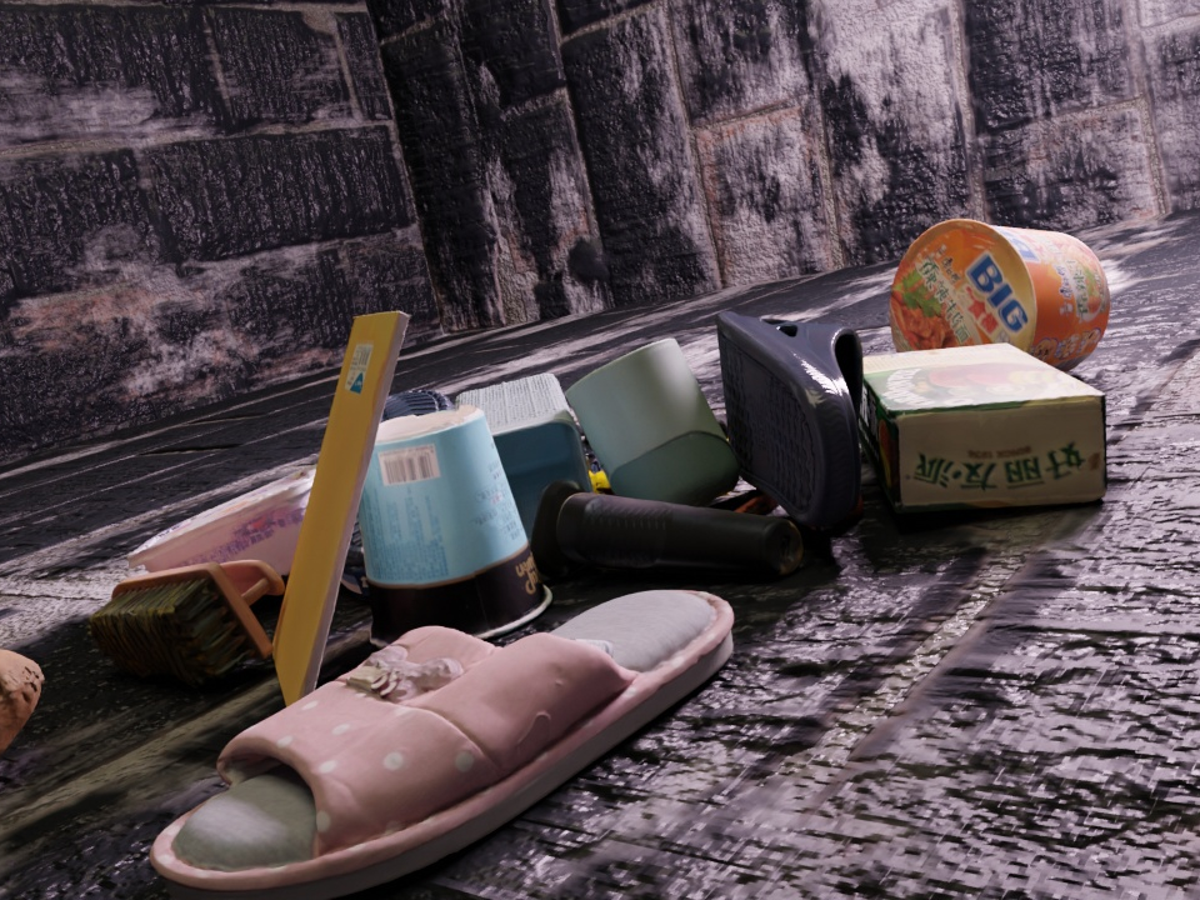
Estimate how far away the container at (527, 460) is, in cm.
82.1
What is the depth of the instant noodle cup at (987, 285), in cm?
95.5
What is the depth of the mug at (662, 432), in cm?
76.7
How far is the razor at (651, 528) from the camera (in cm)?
66.7
